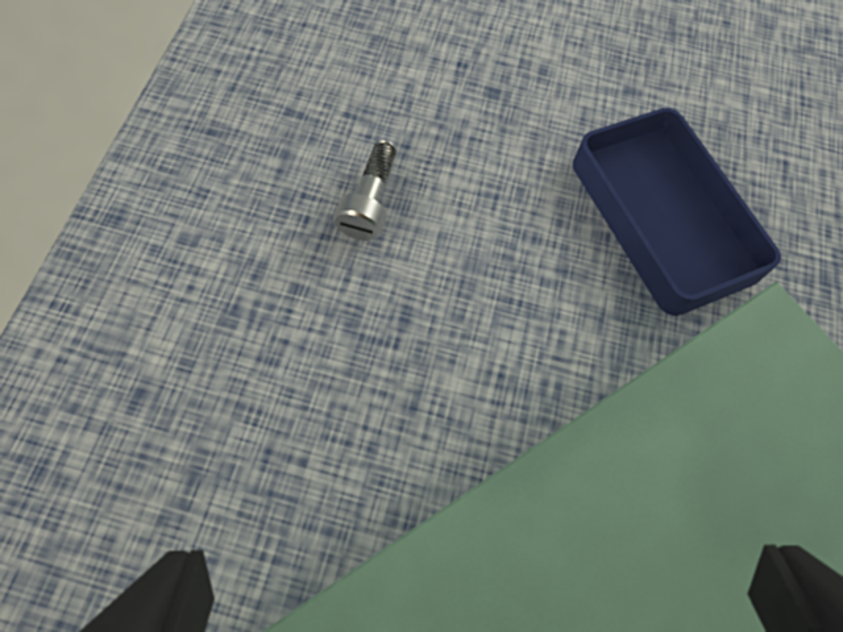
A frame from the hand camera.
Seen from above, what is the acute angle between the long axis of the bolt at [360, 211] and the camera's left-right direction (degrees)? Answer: 75°
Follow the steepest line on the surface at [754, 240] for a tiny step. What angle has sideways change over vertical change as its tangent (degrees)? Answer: 0°
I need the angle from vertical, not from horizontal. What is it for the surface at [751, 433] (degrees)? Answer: 90°
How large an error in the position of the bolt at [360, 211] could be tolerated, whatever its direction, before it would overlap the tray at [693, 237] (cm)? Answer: 7.4 centimetres
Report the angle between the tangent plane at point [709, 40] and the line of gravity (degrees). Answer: 90°
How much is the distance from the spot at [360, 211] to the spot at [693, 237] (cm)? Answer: 13.5 centimetres
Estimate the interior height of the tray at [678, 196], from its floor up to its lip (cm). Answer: 1.3 centimetres
